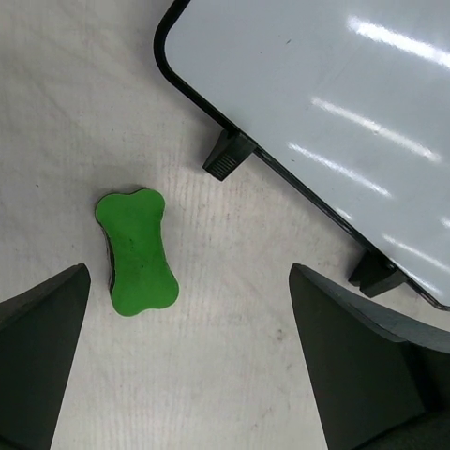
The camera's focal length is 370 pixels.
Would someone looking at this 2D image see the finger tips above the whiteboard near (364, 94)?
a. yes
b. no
b
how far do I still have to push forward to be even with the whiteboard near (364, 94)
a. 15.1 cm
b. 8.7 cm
b
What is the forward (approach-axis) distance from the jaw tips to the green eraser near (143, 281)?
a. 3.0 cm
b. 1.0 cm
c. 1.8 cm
a
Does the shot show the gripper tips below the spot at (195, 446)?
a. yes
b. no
b
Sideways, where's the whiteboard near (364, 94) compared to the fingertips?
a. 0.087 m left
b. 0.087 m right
b
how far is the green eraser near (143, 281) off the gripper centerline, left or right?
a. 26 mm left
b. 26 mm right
a
